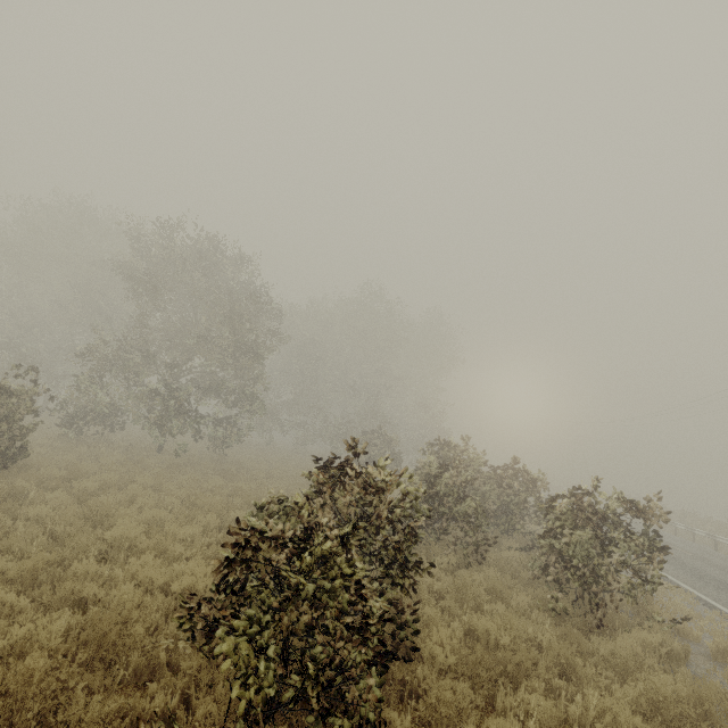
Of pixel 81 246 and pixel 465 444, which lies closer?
pixel 465 444

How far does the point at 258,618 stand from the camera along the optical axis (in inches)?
120

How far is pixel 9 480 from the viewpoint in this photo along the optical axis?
9.81 metres

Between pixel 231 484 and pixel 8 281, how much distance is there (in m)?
28.8

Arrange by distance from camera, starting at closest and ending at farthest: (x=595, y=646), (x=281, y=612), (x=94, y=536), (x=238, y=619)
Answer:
(x=238, y=619) < (x=281, y=612) < (x=595, y=646) < (x=94, y=536)

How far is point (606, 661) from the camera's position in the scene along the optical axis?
6.08m

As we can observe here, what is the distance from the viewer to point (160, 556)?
6.73m

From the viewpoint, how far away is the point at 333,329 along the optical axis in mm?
34031

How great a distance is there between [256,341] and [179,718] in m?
15.6

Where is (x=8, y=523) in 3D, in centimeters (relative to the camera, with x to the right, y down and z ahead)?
(-687, 309, 704)

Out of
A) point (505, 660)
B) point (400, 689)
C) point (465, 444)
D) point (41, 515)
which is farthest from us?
point (465, 444)

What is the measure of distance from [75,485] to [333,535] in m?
9.64

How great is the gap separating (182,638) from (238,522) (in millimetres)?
1118

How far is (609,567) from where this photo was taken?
25.6ft

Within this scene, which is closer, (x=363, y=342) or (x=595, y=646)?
(x=595, y=646)

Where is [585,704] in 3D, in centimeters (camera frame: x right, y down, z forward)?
(278, 428, 457)

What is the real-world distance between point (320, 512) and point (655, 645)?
695cm

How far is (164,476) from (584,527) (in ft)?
42.3

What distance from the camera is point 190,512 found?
9727mm

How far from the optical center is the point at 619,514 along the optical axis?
8.34 m

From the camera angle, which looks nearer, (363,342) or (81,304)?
(81,304)
